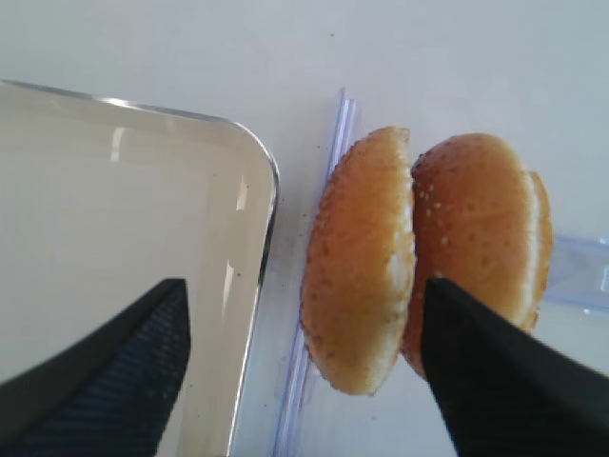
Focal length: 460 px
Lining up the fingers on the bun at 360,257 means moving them 0.016 m to the right and 0.008 m up.
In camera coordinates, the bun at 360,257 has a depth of 0.132 m.
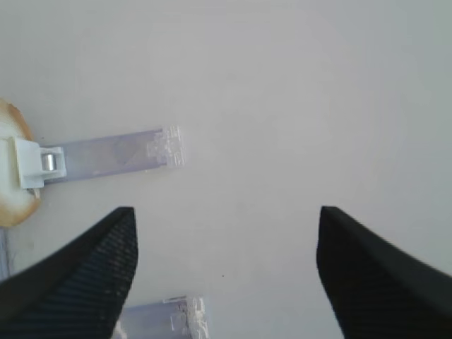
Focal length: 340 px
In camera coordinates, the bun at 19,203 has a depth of 0.261 m.
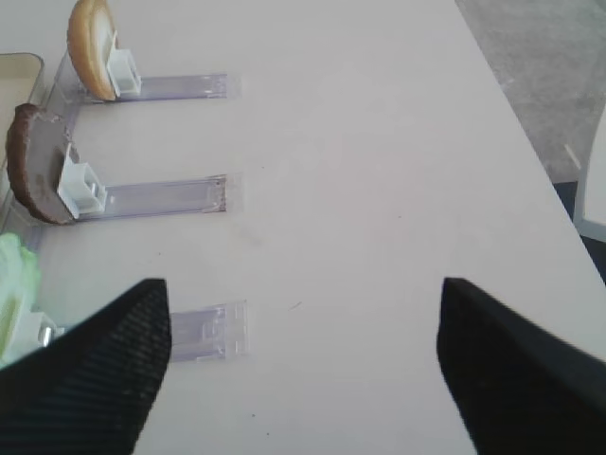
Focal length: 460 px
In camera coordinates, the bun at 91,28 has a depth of 0.402 m.
